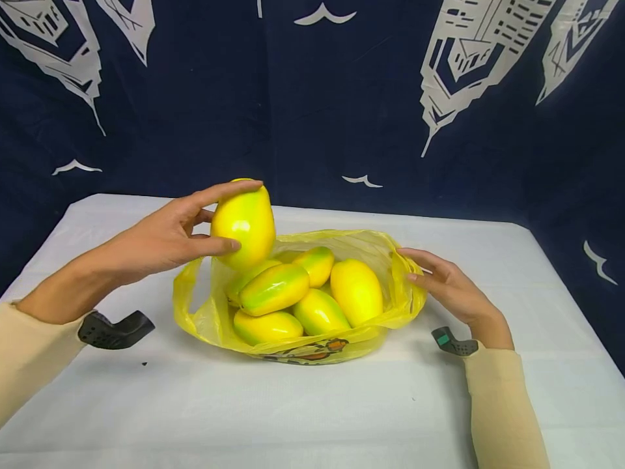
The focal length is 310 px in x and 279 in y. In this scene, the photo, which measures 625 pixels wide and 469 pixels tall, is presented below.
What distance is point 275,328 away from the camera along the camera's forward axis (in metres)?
0.455

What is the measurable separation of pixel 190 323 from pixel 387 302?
0.302 metres

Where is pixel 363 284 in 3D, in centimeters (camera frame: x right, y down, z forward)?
(8.1, 8.9, 49.0)

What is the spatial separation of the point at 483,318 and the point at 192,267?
0.398m

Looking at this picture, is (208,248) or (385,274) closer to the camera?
(208,248)

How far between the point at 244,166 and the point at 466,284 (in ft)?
1.493

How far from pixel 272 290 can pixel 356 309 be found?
0.138 meters

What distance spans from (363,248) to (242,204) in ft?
0.899

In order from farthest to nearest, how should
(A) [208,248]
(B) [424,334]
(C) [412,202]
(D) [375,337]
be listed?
1. (C) [412,202]
2. (B) [424,334]
3. (D) [375,337]
4. (A) [208,248]

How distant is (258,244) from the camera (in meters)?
0.319

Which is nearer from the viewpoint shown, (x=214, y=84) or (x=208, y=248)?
(x=208, y=248)

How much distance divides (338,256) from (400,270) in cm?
13.6

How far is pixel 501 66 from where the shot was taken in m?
0.442

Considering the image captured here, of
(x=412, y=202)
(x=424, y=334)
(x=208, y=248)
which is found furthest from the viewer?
(x=412, y=202)

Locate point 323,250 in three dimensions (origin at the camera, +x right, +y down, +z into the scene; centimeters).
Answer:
(2.0, 3.2, 56.7)

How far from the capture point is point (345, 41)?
429 mm

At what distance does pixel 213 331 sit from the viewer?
0.389 meters

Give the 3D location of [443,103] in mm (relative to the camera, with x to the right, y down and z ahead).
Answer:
(212, -234, 499)

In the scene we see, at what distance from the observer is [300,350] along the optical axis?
42.7 centimetres

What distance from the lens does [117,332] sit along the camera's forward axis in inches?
10.94

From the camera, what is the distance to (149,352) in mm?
457

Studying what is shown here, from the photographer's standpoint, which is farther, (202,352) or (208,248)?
(202,352)

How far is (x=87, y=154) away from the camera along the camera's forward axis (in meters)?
0.589
